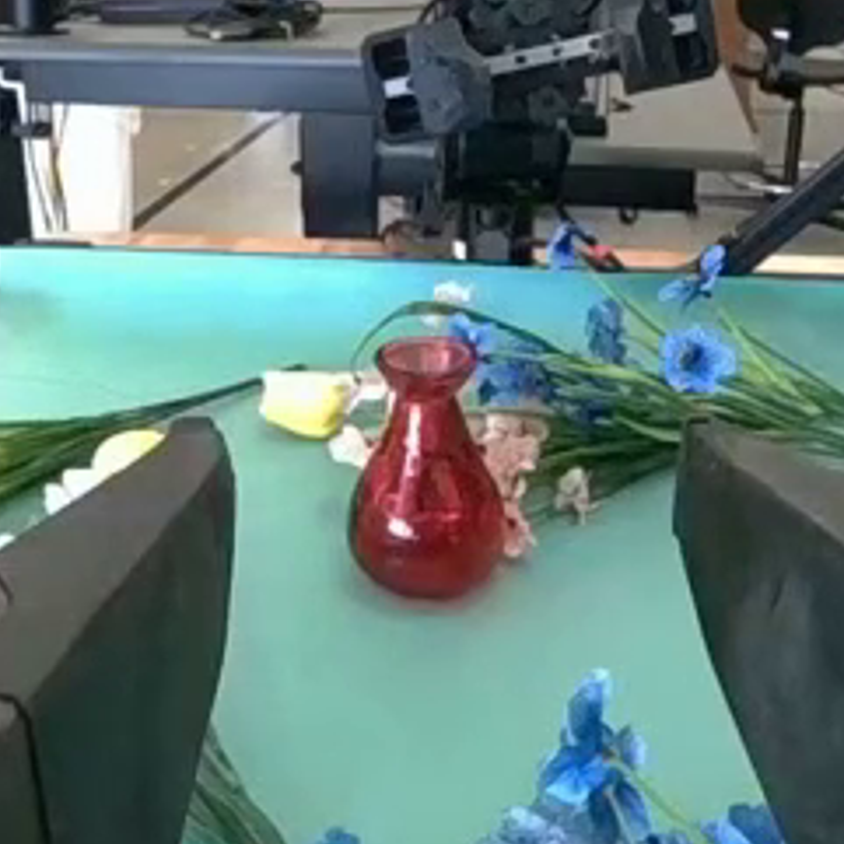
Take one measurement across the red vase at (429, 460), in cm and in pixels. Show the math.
Actual span ≈ 10.6 cm
Opposite edges: (429, 337), (429, 597)
Span in pixels = 597 − 337 = 260 px
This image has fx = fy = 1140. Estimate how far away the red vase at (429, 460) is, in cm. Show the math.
Depth = focal length × actual span ÷ span in pixels = 1140 × 10.6 ÷ 260 = 46.5 cm
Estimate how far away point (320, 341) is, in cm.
74.1
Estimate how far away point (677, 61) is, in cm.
59.6
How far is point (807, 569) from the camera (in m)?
0.08
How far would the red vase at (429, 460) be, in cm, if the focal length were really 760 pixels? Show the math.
Depth = focal length × actual span ÷ span in pixels = 760 × 10.6 ÷ 260 = 31.0 cm
